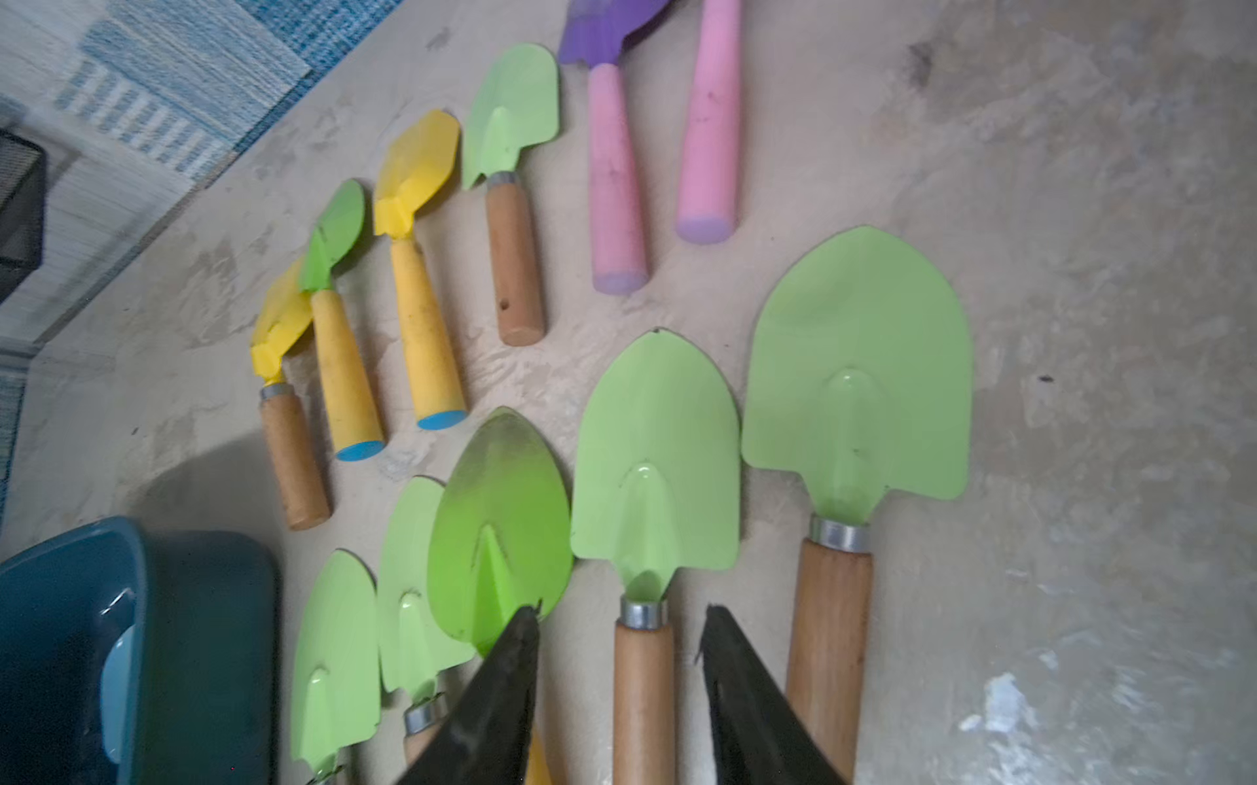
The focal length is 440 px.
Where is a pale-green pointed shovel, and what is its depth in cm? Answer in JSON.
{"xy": [656, 500], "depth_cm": 17.8}
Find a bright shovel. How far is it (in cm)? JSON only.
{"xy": [512, 121], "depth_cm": 24.9}
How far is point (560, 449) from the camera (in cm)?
21.9
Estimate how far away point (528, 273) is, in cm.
22.5
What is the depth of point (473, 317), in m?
0.257
